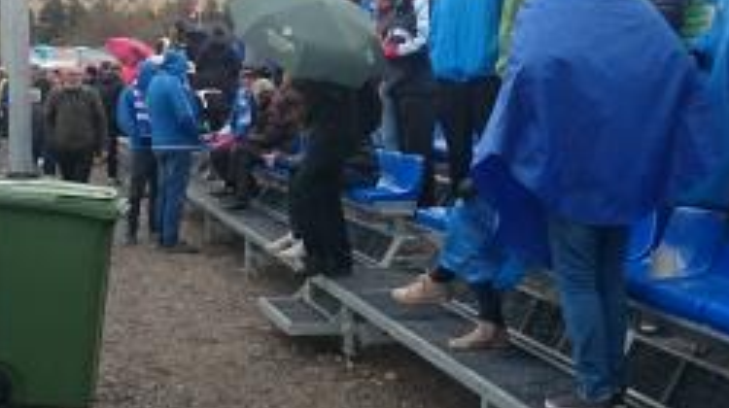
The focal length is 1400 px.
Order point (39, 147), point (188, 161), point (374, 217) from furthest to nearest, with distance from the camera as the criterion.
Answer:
1. point (39, 147)
2. point (188, 161)
3. point (374, 217)

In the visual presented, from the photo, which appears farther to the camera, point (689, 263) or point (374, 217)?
point (374, 217)

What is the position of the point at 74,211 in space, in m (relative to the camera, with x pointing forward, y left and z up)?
(6.79, 1.42, -0.04)

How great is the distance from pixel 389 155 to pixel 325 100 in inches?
60.4

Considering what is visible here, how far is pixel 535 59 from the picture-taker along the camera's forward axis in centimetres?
536

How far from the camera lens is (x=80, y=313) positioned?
22.9 feet

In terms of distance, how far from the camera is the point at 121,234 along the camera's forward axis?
15.2m

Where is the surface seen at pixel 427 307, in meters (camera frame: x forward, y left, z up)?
(7.84, -0.35, -0.58)

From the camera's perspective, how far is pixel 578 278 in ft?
17.9

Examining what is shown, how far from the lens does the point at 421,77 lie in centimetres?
996

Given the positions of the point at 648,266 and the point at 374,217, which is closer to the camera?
the point at 648,266

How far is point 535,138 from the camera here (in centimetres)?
540

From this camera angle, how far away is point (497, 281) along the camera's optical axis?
669 centimetres

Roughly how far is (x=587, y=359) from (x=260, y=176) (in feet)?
29.7

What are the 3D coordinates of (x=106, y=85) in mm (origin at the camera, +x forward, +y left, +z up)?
(21305, 3965, 1814)

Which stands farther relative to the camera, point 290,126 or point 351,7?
point 290,126

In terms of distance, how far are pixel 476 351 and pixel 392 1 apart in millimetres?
4066

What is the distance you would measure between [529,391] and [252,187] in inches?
342

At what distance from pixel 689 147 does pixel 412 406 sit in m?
2.63

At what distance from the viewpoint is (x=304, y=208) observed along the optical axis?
29.1 ft

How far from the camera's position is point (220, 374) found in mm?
8361

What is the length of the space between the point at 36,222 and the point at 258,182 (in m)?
7.46

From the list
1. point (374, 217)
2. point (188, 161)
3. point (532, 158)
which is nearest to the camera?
point (532, 158)
